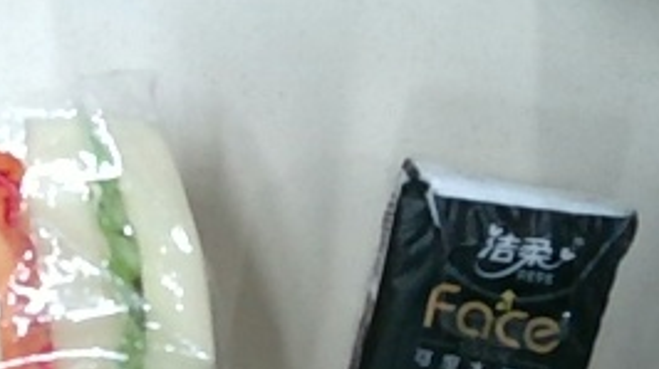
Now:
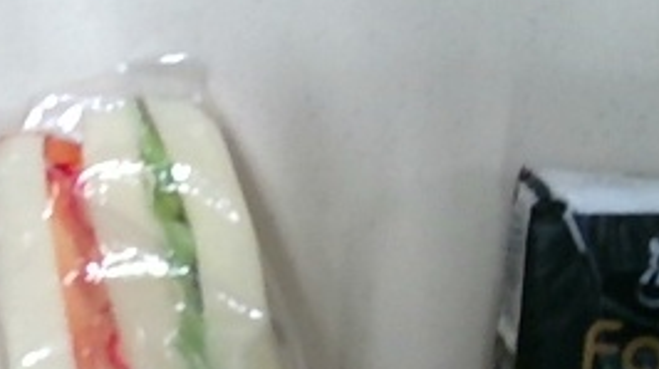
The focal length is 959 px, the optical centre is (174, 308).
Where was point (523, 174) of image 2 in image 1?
[406, 162]
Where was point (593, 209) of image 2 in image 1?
[449, 193]
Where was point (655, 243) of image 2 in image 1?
[493, 227]
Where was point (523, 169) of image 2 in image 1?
[407, 159]
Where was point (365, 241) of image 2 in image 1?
[273, 201]
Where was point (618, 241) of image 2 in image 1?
[465, 221]
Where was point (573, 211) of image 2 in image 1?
[434, 192]
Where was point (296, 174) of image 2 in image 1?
[225, 137]
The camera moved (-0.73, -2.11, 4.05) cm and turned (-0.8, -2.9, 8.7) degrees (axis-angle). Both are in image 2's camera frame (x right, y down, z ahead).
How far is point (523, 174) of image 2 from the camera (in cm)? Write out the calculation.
Match in image 1: (406, 162)
Lens distortion: small
Corrected for the turn = (406, 162) rotated by (0.8, 2.9, -8.7) degrees = (432, 109)
Disparity in x = 432 - 523 = -91 px
Pixels from centre = 432 - 174 = 258 px
Depth = (focal length × move right - pixels from centre × move ahead) / disparity = (959 × (-0.73) - 258 × 4.05) / (-91) = (-700.07 - 1044.9) / (-91) = -1744.97 / (-91) = 19.2 cm
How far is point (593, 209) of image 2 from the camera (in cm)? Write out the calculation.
Match in image 1: (449, 193)
Lens distortion: small
Corrected for the turn = (449, 193) rotated by (0.8, 2.9, -8.7) degrees = (481, 133)
Disparity in x = 481 - 593 = -112 px
Pixels from centre = 481 - 174 = 307 px
Depth = (focal length × move right - pixels from centre × move ahead) / disparity = (959 × (-0.73) - 307 × 4.05) / (-112) = (-700.07 - 1243.35) / (-112) = -1943.42 / (-112) = 17.4 cm
